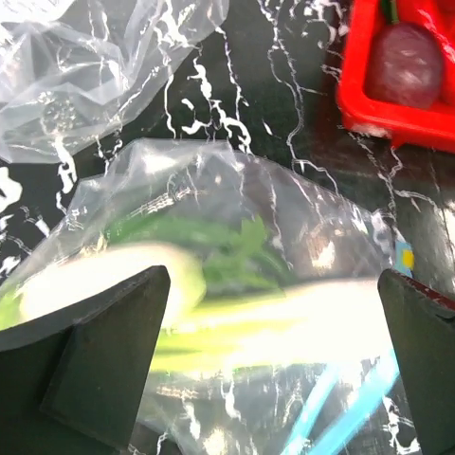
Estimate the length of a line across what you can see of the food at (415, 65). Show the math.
Actual size ~ 5.0 cm
Opposite edges: (370, 57), (443, 71)
Size in pixels = sqrt((443 - 370)**2 + (71 - 57)**2) = 74 px
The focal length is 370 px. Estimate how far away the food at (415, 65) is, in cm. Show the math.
Depth = focal length * actual size / size in pixels = 370 * 5.0 / 74 = 25.0 cm
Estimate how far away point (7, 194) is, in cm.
29.6
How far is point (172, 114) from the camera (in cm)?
30.4
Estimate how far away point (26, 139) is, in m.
0.257
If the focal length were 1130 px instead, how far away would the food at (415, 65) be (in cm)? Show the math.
Depth = focal length * actual size / size in pixels = 1130 * 5.0 / 74 = 76.4 cm
